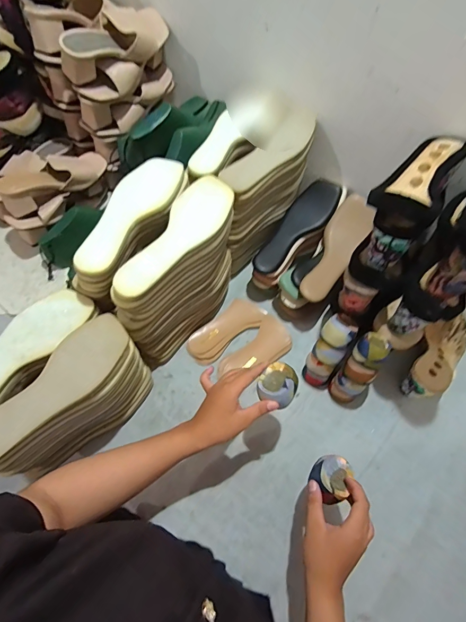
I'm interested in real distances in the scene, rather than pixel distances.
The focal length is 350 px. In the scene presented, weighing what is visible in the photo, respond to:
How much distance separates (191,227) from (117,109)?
1.366ft

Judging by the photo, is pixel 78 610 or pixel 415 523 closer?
pixel 78 610

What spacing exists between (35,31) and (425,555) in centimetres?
109.6

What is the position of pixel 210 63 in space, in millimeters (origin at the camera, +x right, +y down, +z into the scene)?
(-48, -519, 775)

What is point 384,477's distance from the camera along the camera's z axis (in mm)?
574

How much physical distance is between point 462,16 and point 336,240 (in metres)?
0.340

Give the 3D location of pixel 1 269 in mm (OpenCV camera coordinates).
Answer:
(-500, -87, 756)

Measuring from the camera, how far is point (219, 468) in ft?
1.891

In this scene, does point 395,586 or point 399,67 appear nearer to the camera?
point 395,586

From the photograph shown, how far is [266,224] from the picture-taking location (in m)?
0.720

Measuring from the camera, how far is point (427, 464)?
0.586 meters

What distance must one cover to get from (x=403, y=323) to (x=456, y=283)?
4.98 inches

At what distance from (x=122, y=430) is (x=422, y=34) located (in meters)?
0.751

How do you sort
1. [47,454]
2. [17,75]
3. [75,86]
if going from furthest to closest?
[17,75] → [75,86] → [47,454]

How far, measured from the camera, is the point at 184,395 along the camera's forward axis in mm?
634

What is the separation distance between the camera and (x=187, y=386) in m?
0.644

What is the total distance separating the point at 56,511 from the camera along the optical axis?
0.360 m

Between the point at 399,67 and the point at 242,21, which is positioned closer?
the point at 399,67

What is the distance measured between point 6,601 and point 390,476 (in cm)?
56.6

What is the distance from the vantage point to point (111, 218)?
52.3 cm

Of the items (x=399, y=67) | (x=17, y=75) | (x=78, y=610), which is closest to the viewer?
(x=78, y=610)

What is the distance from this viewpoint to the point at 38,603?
18.4 cm

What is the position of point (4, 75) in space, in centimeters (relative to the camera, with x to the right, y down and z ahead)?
(-47.5, -48.6, 75.1)
